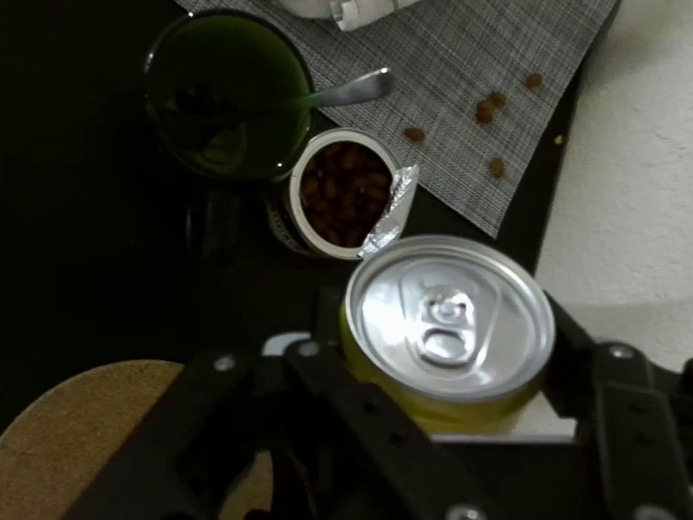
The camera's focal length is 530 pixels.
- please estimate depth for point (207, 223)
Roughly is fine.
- Roughly 28 cm.
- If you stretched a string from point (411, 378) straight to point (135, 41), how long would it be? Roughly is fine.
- I get 32 cm.
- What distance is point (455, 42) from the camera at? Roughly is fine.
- Approximately 46 cm.
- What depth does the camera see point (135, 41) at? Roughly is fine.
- 35 cm or so.
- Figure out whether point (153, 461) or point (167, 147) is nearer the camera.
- That would be point (153, 461).
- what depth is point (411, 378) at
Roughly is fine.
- 13 cm or so.
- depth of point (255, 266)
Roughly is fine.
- Depth: 38 cm.
